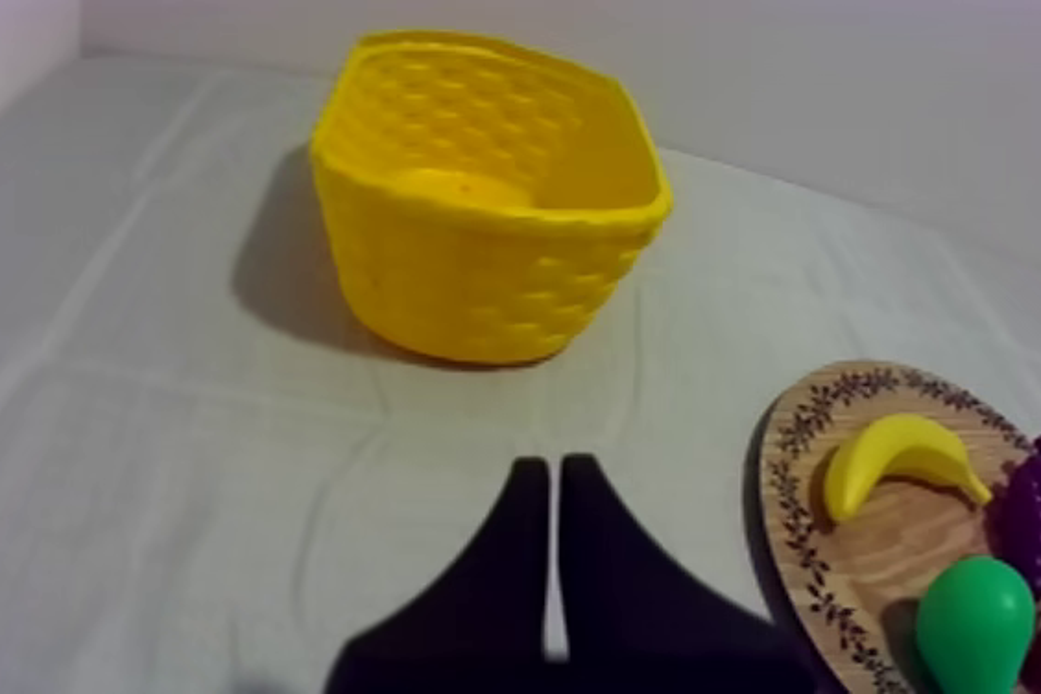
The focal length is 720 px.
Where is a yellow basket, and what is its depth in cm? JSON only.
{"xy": [473, 253], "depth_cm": 34.1}
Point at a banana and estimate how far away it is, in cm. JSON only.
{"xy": [903, 447], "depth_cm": 40.1}
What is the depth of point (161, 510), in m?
0.288
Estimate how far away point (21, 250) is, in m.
0.391
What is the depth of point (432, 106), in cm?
50.3
